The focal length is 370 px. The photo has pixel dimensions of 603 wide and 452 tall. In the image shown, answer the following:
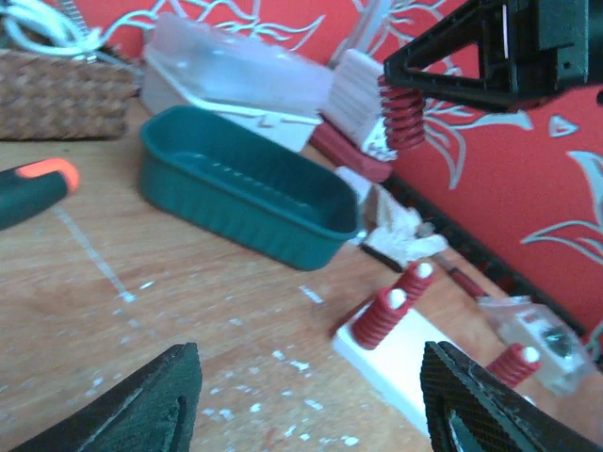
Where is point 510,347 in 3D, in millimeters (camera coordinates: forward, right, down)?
(342, 190, 110)

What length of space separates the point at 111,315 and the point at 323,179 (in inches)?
12.10

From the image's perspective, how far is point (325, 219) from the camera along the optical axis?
0.49m

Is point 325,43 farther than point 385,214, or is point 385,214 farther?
point 325,43

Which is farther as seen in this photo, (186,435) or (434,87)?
(434,87)

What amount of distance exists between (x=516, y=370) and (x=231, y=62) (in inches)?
18.01

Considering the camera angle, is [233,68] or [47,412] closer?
[47,412]

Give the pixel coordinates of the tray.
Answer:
[246, 188]

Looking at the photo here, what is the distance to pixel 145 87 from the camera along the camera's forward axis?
0.52m

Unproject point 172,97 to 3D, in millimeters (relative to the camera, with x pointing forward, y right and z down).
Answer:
(474, -175, -173)

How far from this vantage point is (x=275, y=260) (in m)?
0.39

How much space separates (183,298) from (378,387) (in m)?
0.18

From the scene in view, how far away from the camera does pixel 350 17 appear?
76.9cm

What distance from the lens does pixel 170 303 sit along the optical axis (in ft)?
0.94

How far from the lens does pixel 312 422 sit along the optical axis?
26.2 cm

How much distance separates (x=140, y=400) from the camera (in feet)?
0.21

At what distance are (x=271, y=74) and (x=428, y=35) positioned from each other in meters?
0.32

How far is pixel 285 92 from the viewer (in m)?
0.55
